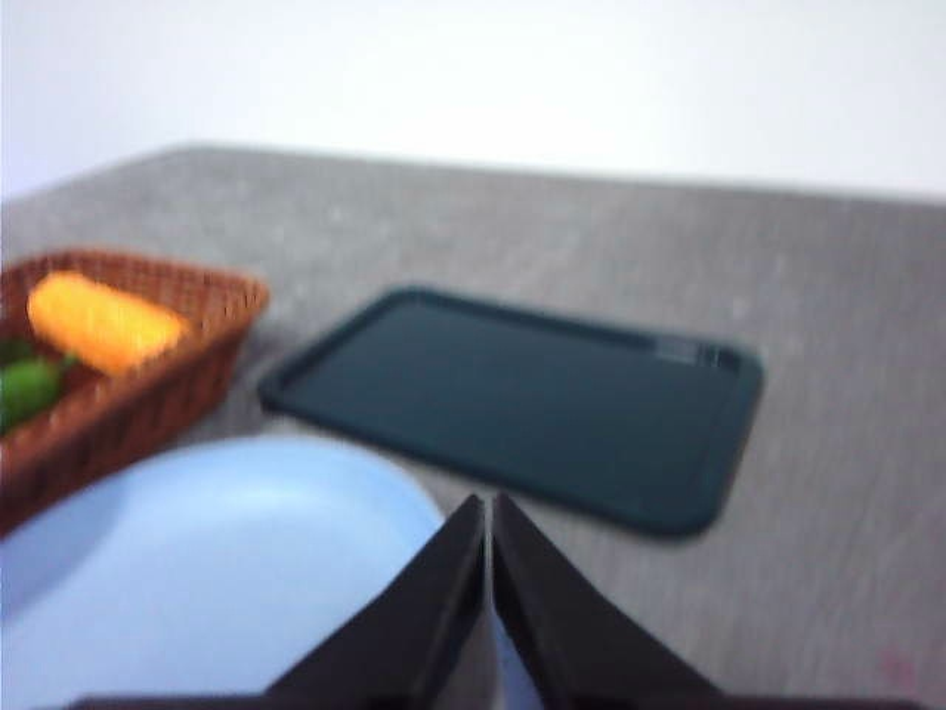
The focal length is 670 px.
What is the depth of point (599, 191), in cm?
71.7
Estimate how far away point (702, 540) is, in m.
0.289
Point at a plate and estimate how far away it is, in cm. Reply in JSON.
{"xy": [192, 573], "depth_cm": 28.6}
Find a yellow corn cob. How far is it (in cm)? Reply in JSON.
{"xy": [90, 318], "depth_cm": 38.9}
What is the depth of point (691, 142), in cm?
71.2
